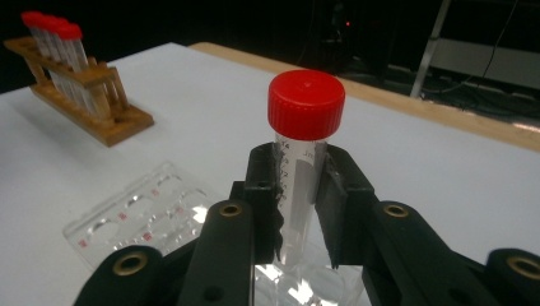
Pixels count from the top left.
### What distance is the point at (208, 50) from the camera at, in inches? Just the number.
26.5

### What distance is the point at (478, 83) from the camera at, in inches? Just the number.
71.3

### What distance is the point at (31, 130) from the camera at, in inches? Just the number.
14.5

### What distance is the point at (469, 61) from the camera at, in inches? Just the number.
55.4

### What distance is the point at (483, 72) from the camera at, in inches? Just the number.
54.7

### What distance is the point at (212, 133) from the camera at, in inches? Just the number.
14.3

